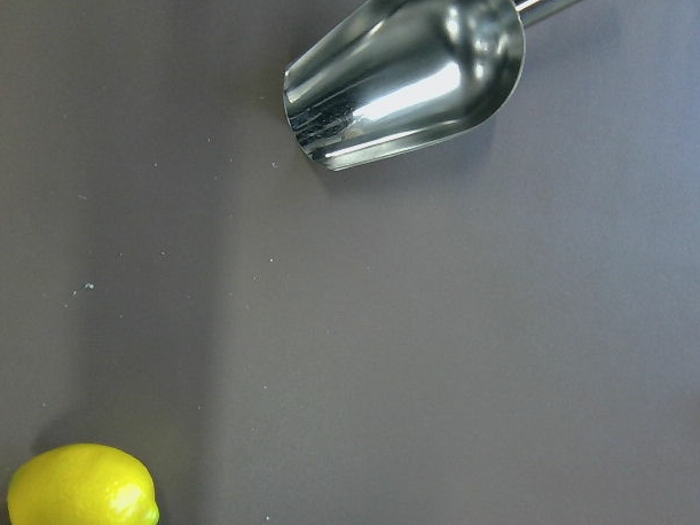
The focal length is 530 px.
1. Need depth of the scoop at (x=410, y=75) from the camera.
A) 32.0cm B) 17.7cm
A) 32.0cm
2. At what distance from the camera does the point at (x=122, y=141) appear?
A) 17.5cm B) 34.0cm
B) 34.0cm
3. What's the depth of the point at (x=154, y=292) in this frame?
A) 97.4cm B) 35.0cm C) 21.0cm D) 58.4cm
B) 35.0cm
4. Could you estimate how far the point at (x=668, y=25) is from the camera?
A) 23.6cm B) 77.0cm C) 35.0cm D) 52.0cm
C) 35.0cm
5. How far away from the viewer does the point at (x=346, y=518) sit?
A) 21.6cm B) 64.5cm C) 12.5cm D) 37.3cm
D) 37.3cm
6. Tell me how far into the scene the point at (x=291, y=177) sits, measured from the camera.
A) 34.8cm B) 104.1cm C) 20.1cm D) 60.2cm
A) 34.8cm
7. Please identify which of the point at (x=450, y=423) and the point at (x=398, y=65) is nearest the camera.
A) the point at (x=398, y=65) B) the point at (x=450, y=423)
A) the point at (x=398, y=65)
